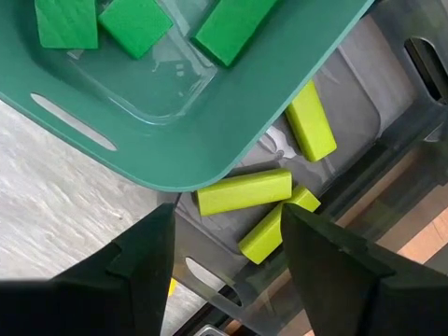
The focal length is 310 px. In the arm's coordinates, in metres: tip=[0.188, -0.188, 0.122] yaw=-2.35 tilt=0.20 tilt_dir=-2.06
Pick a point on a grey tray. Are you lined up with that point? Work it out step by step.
Grey tray: at (363, 112)
Spot straight below the gripper: (195, 171)
Gap right in the picture ≈ 0.161 m
Gap up in the picture ≈ 0.018 m
Picture right, in the arm's axes = (cos(yaw), sin(yaw)) = (cos(-2.35), sin(-2.35)) = (-0.703, -0.711)
Picture up, in the arm's axes = (-sin(yaw), cos(yaw)) = (0.711, -0.703)
Move = gap right × picture right + gap up × picture up = 0.161 × (-0.703, -0.711) + 0.018 × (0.711, -0.703) = (-0.100, -0.127) m
Goal = tip + move = (0.188, -0.188) + (-0.100, -0.127) = (0.088, -0.315) m
Distance to move = √((-0.100)² + (-0.127)²) = 0.162 m
Lined up (within 0.02 m)? 0.162 ≥ 0.02, so no
